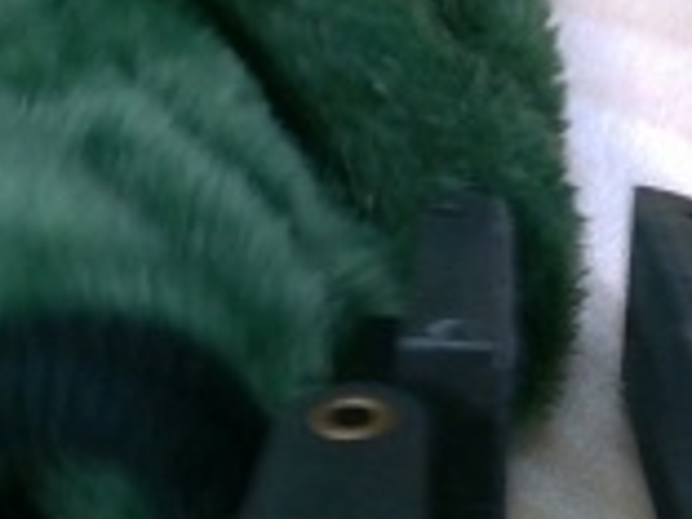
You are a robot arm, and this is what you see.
distance from camera to point 397,215 - 96 millimeters
real distance point 605,64 to point 565,192 - 44 millimeters
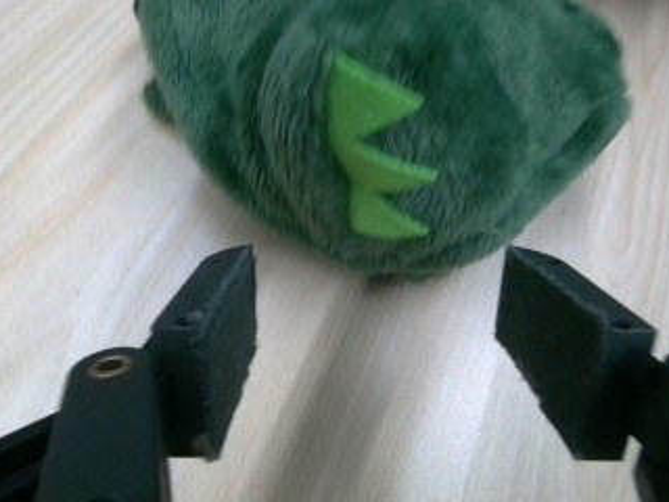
distance from camera to point 247,183 - 133 millimeters
real distance point 291,258 to point 479,467 - 90 millimeters
